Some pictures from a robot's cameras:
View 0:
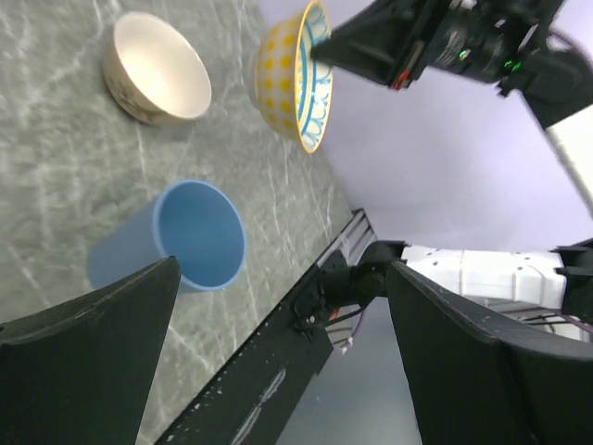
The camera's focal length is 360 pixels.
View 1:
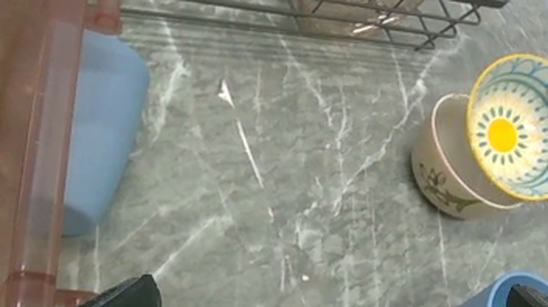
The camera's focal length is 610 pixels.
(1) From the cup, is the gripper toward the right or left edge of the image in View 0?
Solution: right
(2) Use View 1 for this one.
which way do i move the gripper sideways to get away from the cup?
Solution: left
